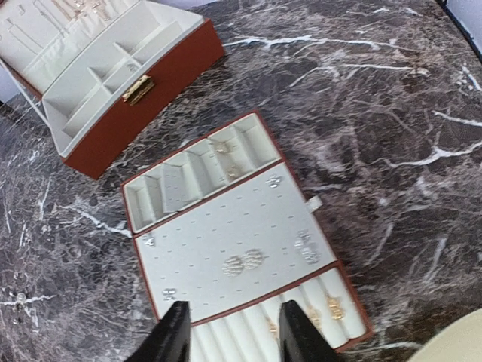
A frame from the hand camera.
Measured from the fingertips, the jewelry tray near column 223, row 237 is 0.11 meters away.
